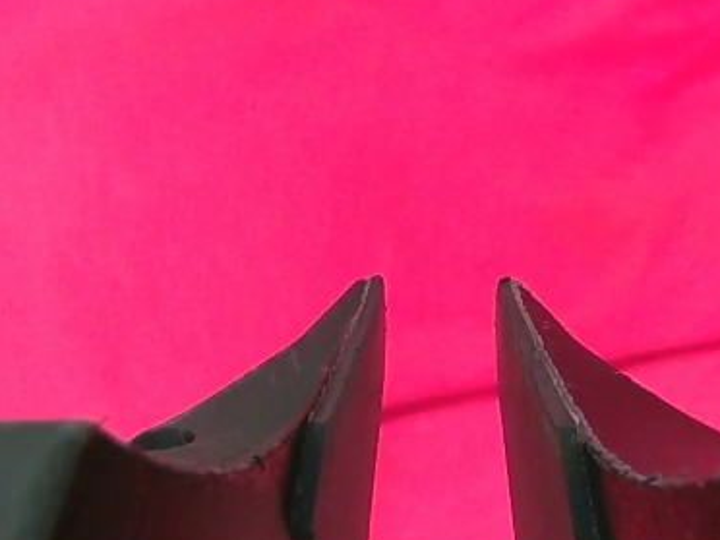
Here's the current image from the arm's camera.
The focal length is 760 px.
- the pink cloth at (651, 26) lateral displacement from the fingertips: 52 millimeters right
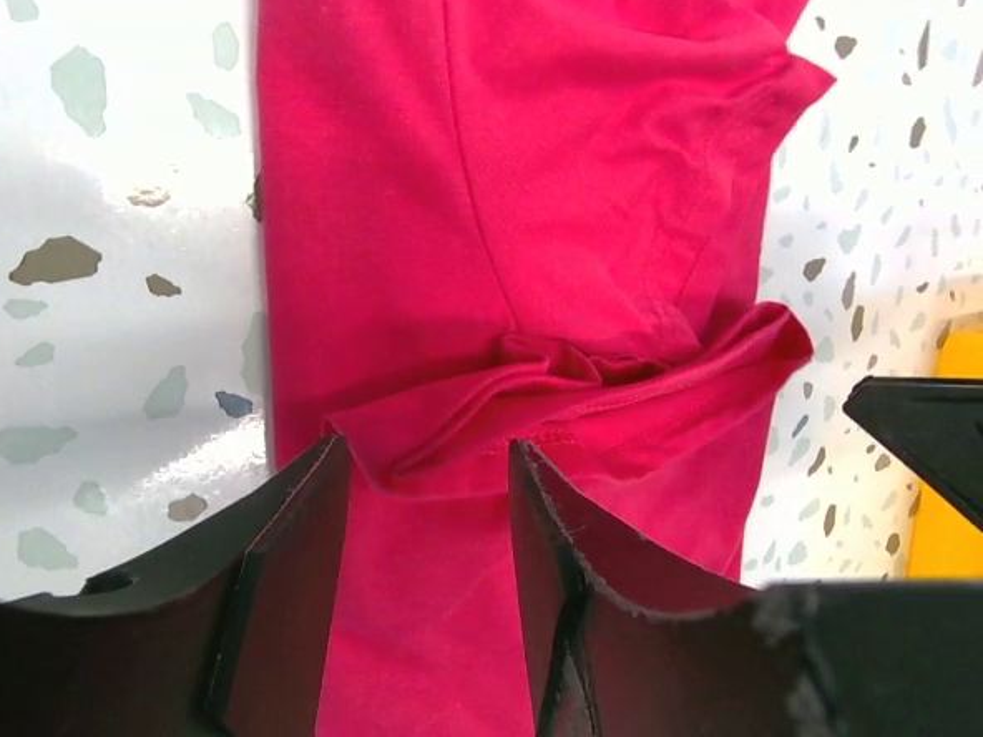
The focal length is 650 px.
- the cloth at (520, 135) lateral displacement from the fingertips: 27 millimeters right
